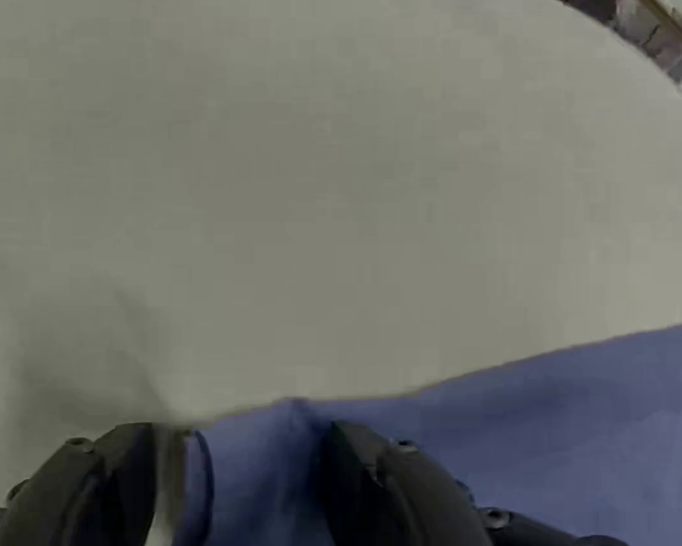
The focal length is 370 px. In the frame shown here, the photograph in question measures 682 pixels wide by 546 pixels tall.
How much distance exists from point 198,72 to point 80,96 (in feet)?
0.213

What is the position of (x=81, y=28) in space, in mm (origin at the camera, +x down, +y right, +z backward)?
(-168, -160, -164)

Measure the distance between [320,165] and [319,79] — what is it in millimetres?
54

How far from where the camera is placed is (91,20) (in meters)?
0.169

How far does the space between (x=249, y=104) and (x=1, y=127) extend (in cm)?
13.6

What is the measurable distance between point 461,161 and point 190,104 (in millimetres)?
150

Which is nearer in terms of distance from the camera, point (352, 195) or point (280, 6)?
point (352, 195)

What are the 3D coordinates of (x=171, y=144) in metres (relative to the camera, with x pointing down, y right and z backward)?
(-0.064, -0.080, -0.158)

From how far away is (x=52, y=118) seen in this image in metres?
0.132

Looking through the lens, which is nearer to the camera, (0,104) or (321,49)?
(0,104)

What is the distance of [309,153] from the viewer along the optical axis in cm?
17.9

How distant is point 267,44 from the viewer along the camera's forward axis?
0.190 metres

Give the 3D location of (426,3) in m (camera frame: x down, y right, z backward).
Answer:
(-0.245, 0.098, -0.285)

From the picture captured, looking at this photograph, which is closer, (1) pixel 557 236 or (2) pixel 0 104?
(2) pixel 0 104

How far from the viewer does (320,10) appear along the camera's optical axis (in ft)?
0.741

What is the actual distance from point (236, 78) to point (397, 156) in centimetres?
9.5

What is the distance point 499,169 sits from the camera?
8.14 inches

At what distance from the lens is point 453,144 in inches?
7.87

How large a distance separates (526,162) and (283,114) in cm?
15.5

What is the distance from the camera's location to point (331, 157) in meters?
0.181

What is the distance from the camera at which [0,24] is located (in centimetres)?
15.2
